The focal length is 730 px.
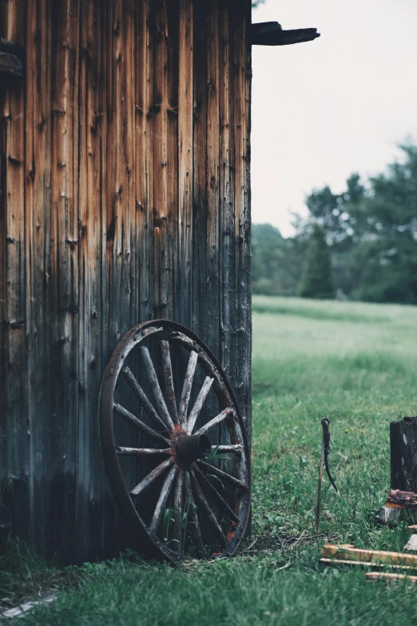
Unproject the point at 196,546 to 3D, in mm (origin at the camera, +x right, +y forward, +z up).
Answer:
(-88, 5207, -1660)

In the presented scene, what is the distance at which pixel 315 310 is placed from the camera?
34062mm

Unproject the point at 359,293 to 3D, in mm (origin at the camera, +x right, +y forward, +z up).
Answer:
(11864, 57656, 1510)

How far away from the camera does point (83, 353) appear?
4855 mm

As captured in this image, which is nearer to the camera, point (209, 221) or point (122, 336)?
point (122, 336)

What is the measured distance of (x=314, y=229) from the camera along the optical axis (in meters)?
58.7

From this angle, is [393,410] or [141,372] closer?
[141,372]

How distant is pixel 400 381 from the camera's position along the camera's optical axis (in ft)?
47.9

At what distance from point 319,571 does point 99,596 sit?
1.48 m

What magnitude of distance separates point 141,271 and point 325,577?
2465mm

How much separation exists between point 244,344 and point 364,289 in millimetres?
52274

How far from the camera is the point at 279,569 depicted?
14.7 ft

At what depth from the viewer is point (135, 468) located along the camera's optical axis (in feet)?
17.3

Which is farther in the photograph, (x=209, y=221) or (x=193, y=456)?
(x=209, y=221)

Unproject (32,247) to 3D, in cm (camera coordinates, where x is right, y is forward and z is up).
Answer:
(-110, 455, 41)

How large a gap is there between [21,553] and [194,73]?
12.7 ft

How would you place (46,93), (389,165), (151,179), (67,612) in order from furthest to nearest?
(389,165) > (151,179) > (46,93) > (67,612)

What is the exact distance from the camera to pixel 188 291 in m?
5.87

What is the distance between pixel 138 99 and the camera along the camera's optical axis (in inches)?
213

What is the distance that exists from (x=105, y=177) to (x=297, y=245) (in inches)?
2617

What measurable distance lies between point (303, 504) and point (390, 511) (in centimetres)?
104

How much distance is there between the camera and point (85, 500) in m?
4.81

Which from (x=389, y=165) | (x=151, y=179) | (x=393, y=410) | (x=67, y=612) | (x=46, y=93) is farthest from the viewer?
(x=389, y=165)
